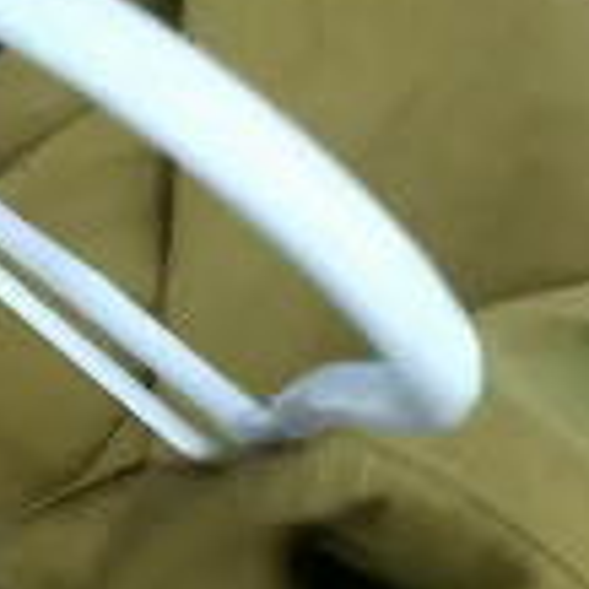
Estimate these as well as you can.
camera depth of the spot at pixel column 229, row 45 - 39.6 cm
camera-to-spot at pixel column 154, row 208 distance - 39.2 cm
measured depth of the spot at pixel column 197, row 197 - 38.3 cm
the spot at pixel column 337, row 78–the spot at pixel column 154, row 208 distance - 6.9 cm
the spot at pixel column 553, row 29 z-depth - 39.4 cm
depth to the spot at pixel column 337, row 78 - 39.6 cm
